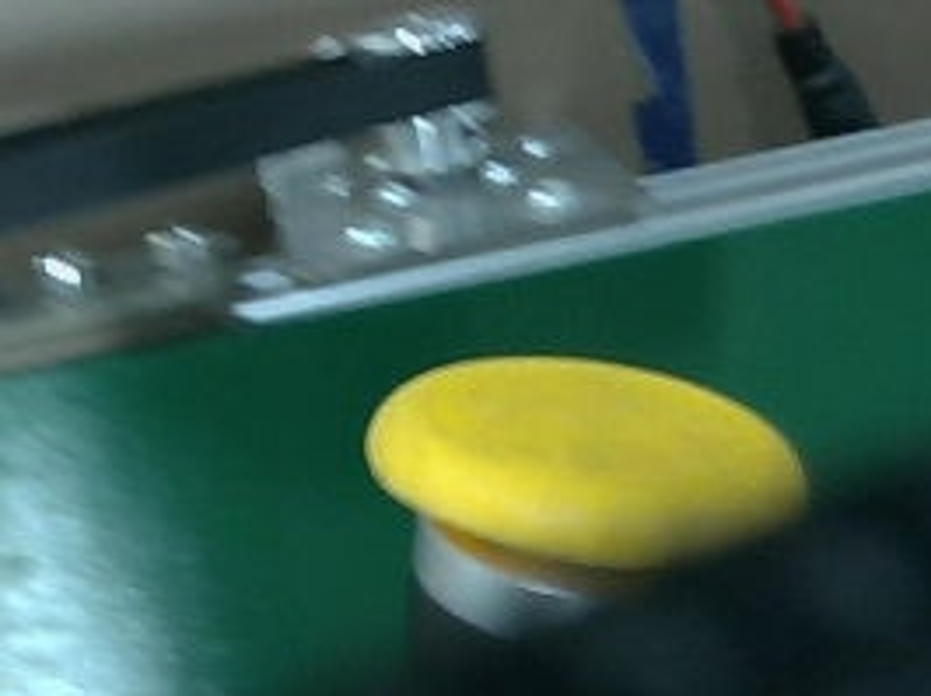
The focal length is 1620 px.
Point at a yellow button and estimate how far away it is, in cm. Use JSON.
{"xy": [586, 466], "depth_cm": 16.6}
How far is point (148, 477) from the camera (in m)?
0.21
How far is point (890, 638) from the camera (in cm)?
15.2
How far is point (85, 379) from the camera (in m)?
0.21
